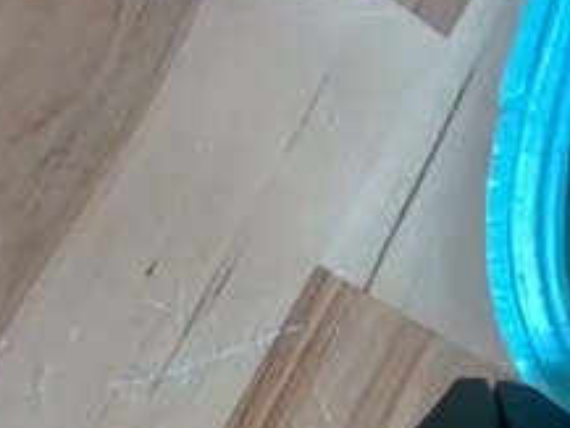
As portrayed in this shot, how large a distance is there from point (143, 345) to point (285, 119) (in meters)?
0.038

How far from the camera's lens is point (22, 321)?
123 mm

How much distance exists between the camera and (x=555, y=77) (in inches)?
4.73

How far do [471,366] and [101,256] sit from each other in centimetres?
5.8

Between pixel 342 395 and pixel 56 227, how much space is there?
0.156ft

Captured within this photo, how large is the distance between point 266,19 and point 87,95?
27 millimetres

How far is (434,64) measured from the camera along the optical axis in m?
0.132

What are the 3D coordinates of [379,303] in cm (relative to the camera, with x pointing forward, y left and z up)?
(13.0, -1.5, -1.4)

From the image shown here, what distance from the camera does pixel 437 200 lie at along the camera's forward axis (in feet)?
0.431

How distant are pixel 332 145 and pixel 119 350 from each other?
0.043 meters

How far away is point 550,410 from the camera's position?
9.0 cm

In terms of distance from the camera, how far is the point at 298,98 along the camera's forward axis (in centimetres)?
12.9

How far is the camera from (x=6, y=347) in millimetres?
122

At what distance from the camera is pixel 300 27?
0.423 feet

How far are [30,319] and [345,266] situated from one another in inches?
1.75

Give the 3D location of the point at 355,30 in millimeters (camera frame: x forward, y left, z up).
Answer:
(130, -11, 27)

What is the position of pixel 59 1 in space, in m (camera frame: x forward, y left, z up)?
(0.124, 0.030, 0.029)

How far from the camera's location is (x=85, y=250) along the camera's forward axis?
0.124m
